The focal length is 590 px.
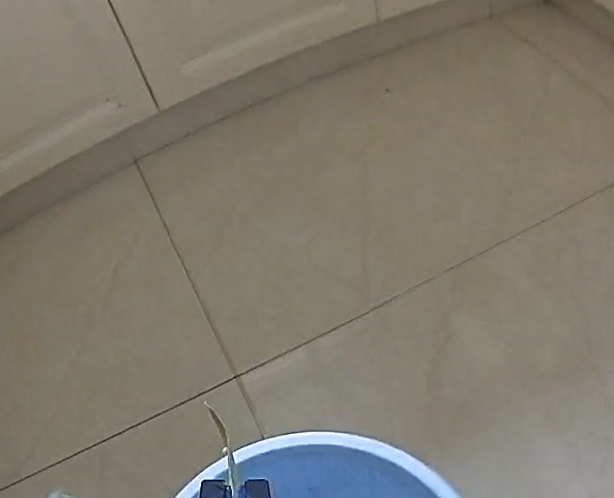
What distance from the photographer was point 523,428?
0.632 m

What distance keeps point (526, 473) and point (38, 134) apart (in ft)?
2.798

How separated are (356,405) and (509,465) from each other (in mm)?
197

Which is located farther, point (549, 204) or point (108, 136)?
point (108, 136)

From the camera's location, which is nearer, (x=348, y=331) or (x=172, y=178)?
(x=348, y=331)

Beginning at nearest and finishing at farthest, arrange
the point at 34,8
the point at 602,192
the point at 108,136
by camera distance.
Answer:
the point at 34,8 → the point at 602,192 → the point at 108,136

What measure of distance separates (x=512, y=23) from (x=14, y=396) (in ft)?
3.784

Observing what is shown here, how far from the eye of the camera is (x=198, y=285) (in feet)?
2.759

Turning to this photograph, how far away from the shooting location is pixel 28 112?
839mm

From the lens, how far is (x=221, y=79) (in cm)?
98.3

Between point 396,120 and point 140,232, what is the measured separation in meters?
0.462

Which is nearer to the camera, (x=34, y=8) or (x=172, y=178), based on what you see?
(x=34, y=8)

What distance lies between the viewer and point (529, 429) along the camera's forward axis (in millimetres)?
631

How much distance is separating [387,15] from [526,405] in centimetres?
73.1

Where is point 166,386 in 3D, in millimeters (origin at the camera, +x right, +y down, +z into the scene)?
(-184, 179, 746)

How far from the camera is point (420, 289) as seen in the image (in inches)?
30.53

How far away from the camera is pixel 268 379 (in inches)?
28.73

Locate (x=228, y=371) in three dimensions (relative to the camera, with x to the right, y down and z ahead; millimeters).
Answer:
(-101, 157, 747)

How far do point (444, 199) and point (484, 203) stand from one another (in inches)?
2.32

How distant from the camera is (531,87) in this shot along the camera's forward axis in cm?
99.3

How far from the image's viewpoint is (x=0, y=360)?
80.7 centimetres

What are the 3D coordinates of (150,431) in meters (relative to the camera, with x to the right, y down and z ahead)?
(-0.197, 0.230, 0.706)

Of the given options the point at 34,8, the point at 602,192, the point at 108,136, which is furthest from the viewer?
the point at 108,136
